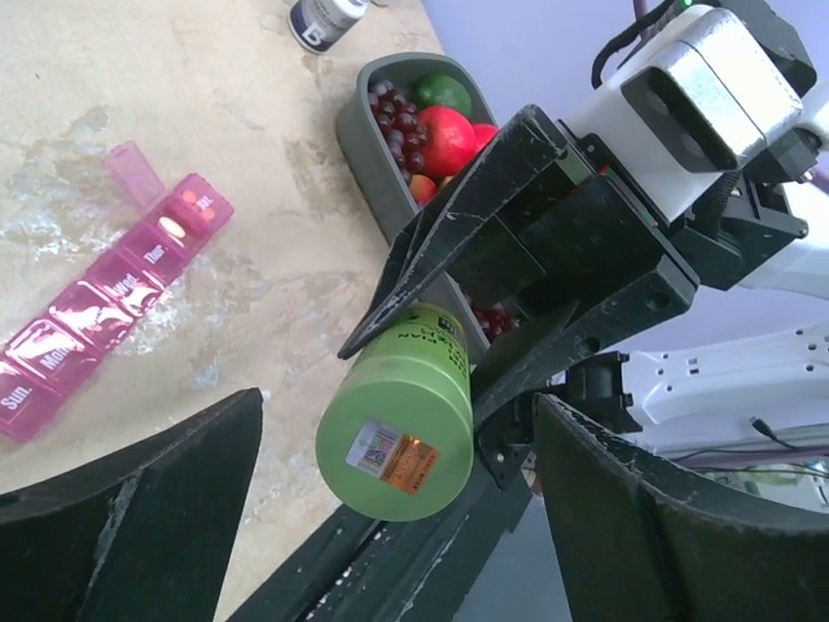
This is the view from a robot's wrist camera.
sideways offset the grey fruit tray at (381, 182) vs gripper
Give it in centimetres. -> Looks like 2.9cm left.
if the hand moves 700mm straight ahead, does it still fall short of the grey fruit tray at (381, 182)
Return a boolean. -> false
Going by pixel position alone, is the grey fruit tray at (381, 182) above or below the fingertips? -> In the picture, the grey fruit tray at (381, 182) is above the fingertips.
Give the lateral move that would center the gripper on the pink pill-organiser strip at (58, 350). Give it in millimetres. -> 185mm left, more or less.
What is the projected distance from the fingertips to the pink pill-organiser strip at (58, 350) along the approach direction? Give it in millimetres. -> Close to 84mm.
